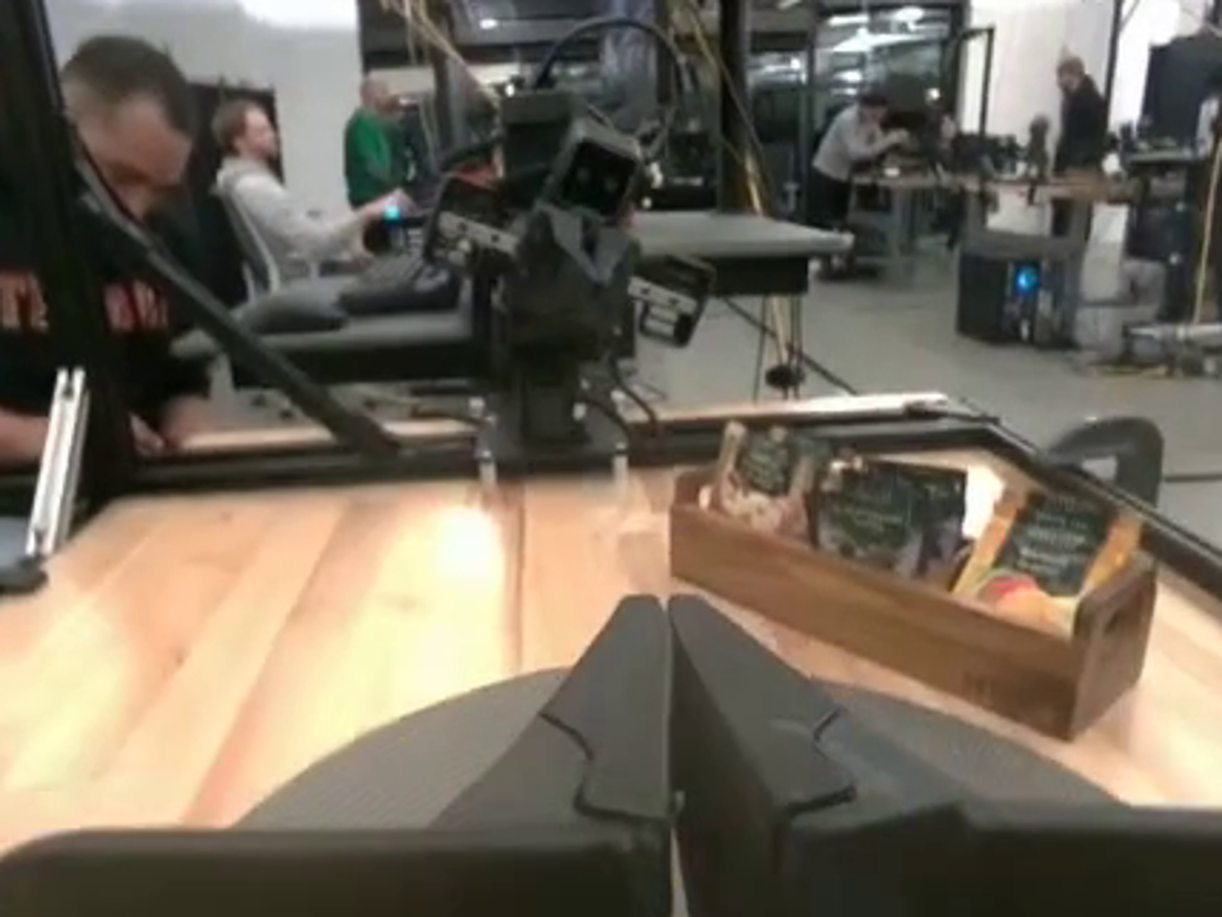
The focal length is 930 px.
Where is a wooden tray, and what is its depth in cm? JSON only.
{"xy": [1034, 675], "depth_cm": 40.1}
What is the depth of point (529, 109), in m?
0.615
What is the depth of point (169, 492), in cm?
75.6
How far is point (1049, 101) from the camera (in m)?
4.942
